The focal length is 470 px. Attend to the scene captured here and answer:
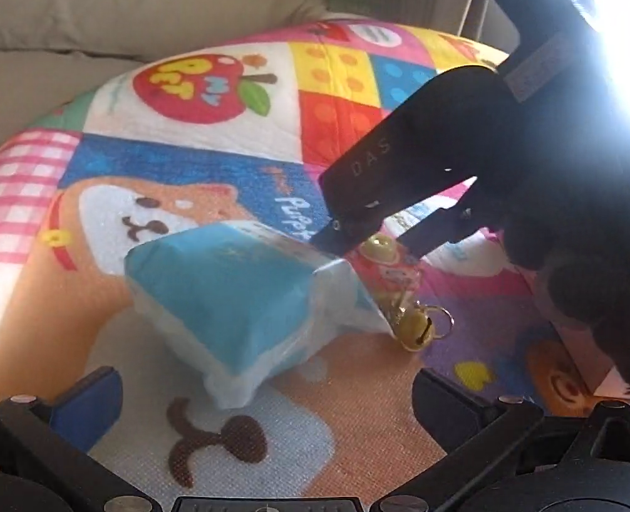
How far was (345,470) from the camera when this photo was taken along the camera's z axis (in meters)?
0.16

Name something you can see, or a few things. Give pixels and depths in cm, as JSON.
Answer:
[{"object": "glossy crinkled plastic tissue pack", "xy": [239, 308], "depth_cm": 15.7}]

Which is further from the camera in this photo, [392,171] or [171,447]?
[392,171]

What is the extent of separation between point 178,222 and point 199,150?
130mm

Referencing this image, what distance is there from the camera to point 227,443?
0.16m

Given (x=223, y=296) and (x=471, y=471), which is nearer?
(x=471, y=471)

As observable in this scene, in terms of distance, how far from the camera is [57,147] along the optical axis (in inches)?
12.58

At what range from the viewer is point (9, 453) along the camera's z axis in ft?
0.24

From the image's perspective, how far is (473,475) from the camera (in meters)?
0.07

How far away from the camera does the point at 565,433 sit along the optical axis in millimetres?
86

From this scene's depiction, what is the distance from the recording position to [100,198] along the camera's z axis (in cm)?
27.7

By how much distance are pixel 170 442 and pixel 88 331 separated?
0.07m

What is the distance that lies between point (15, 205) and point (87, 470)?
0.24m

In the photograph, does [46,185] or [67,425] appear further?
[46,185]

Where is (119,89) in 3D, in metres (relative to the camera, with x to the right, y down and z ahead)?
(-0.182, -0.159, 0.398)

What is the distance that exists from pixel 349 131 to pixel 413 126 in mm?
314

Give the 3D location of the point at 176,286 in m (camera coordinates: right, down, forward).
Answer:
(-0.049, 0.011, 0.161)

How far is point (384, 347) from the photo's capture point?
0.23m
